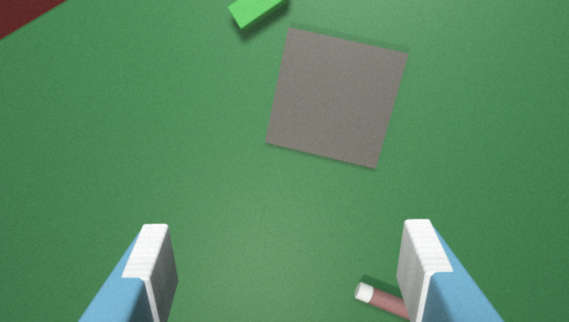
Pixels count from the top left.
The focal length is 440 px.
- lens-to-marker @ column 381, row 299 distance: 393 mm
- straight-line distance the marker @ column 381, row 299 to the tile @ column 334, row 96: 184 mm
- range to the tile @ column 334, row 96: 359 mm
